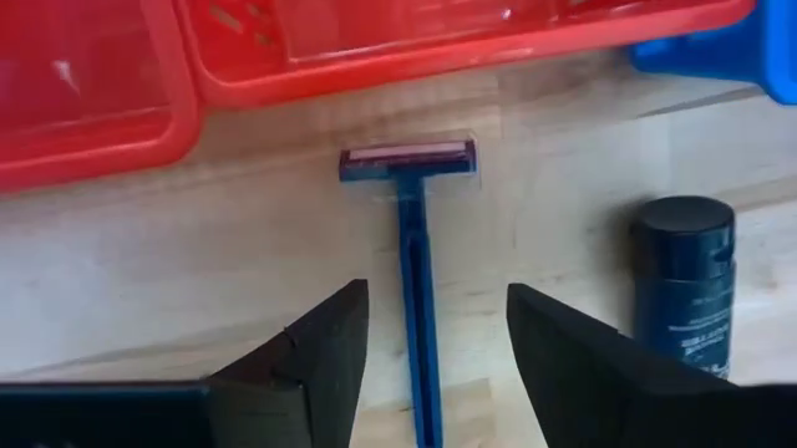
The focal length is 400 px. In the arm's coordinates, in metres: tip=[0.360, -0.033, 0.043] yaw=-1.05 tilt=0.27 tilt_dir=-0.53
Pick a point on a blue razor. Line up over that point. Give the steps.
Blue razor: at (415, 269)
Where the gripper would land: (411, 266)
Gap right in the picture ≈ 0.001 m
Gap up in the picture ≈ -0.002 m
Picture right, in the arm's axes = (cos(yaw), sin(yaw)) = (cos(-1.05), sin(-1.05)) = (0.498, -0.867)
Picture up, in the arm's axes = (-sin(yaw), cos(yaw)) = (0.867, 0.498)
Move = gap right × picture right + gap up × picture up = 0.001 × (0.498, -0.867) + (-0.002) × (0.867, 0.498) = (-0.001, -0.002) m
Goal = tip + move = (0.360, -0.033) + (-0.001, -0.002) = (0.359, -0.035) m
Length of the move = √((-0.001)² + (-0.002)²) = 0.002 m
Already lined up (within 0.02 m)? 0.002 < 0.02, so yes
